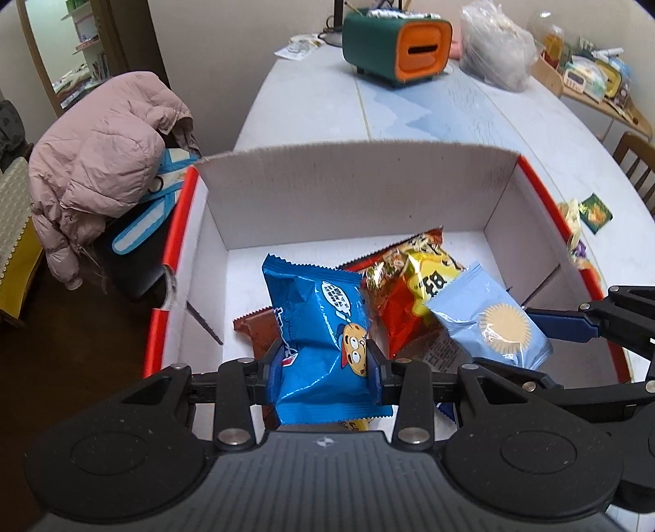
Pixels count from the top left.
1. Measure the straight-line distance from the spot at pixel (408, 341) to the spot at pixel (445, 72). In cm, please. Round it. Just the number.
67
2. Tell me the distance from the camera to the spot at pixel (408, 341). In cm, please. Round it. Just the number.
20
3. Of the spot at pixel (182, 389) and the spot at pixel (477, 268), which sits deeper in the scene?
spot at pixel (477, 268)
